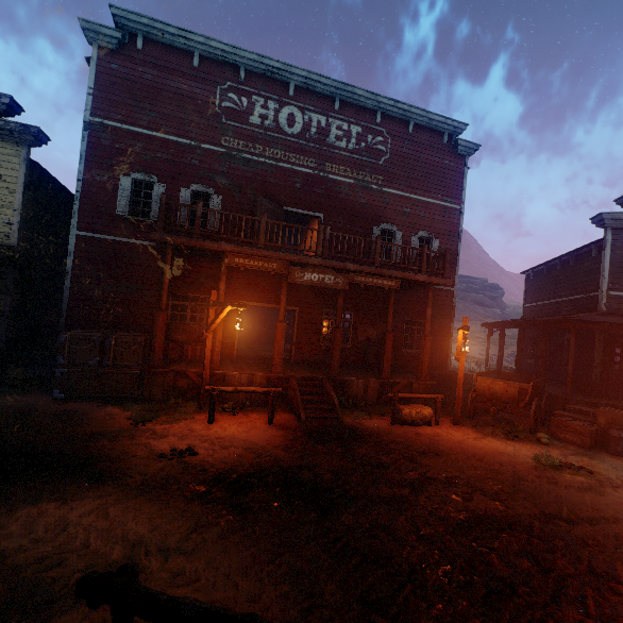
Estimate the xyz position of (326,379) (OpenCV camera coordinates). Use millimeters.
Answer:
(530, 2334, 11689)

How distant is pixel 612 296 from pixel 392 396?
10439 millimetres

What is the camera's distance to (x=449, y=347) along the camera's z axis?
53.6 feet

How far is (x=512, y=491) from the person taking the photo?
6.29 m

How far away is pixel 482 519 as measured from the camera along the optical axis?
206 inches

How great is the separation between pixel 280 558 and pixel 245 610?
2.51 ft

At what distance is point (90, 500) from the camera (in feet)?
15.6

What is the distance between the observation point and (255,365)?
1240 cm

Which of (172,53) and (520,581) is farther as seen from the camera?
(172,53)

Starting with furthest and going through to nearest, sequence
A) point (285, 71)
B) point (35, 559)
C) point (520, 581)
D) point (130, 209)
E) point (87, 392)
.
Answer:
1. point (285, 71)
2. point (130, 209)
3. point (87, 392)
4. point (520, 581)
5. point (35, 559)

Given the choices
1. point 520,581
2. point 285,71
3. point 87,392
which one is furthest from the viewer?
point 285,71

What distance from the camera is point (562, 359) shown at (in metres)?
15.7

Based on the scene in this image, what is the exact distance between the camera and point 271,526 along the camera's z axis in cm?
456

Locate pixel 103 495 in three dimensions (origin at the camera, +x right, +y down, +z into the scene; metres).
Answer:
(-2.99, 2.66, 4.91)

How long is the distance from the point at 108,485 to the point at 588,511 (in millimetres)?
7915

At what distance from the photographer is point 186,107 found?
12864 mm

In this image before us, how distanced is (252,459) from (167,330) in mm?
6953

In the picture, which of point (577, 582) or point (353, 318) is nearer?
point (577, 582)

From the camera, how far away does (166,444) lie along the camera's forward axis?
6917 mm

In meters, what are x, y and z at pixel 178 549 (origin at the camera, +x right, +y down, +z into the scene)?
(-1.55, 2.77, 3.96)

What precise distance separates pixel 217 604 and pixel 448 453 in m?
6.31

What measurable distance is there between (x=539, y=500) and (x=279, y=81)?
15917 millimetres

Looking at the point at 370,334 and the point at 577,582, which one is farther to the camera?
the point at 370,334
